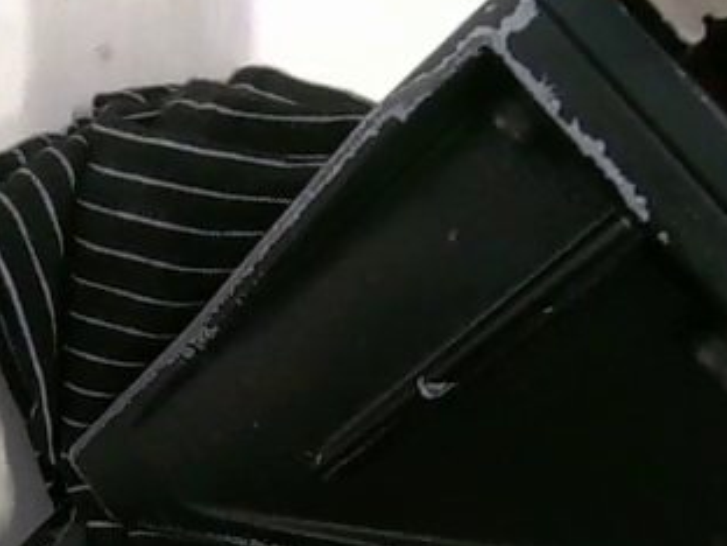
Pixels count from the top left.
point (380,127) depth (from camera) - 3.6 inches
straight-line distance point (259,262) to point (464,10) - 6.6 inches
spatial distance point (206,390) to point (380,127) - 1.6 inches
